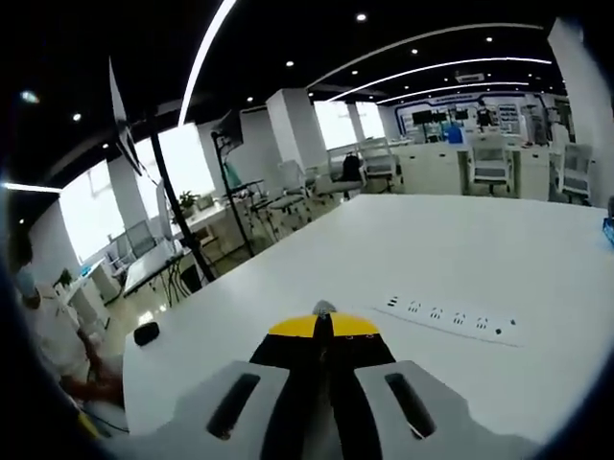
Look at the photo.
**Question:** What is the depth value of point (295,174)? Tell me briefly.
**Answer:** Roughly 3.31 m.

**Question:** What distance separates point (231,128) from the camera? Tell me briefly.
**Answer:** About 1.53 m.

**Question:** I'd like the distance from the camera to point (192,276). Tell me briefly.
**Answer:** 1.84 m from the camera.

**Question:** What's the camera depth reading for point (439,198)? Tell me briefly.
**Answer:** 0.69 m.

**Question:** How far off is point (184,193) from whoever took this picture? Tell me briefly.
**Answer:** Maybe 2.65 m.

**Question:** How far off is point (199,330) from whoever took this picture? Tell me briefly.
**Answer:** It's 0.37 m away.

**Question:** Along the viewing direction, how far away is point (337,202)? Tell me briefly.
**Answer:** Looks like 3.68 m.

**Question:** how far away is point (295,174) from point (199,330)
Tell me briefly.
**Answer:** My estimate is 3.13 m.

